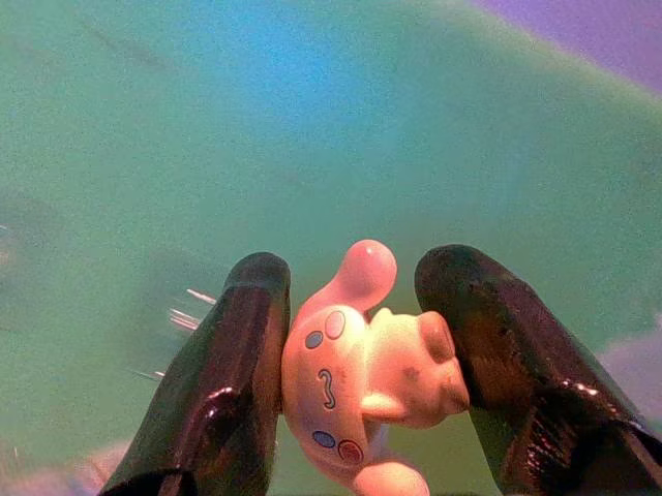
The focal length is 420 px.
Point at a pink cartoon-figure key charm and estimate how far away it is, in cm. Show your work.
Pixel: (359, 376)
Edge pixels: (289, 334), (464, 410)
Size in the image = sqrt((464 - 289)^2 + (410 - 334)^2) = 191 px
True size ≈ 3.5 cm
Distance from the camera = focal length * true size / size in the image = 420 * 3.5 / 191 = 7.7 cm
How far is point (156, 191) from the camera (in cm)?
12.1
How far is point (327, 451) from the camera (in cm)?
7.7
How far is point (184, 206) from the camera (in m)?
0.12
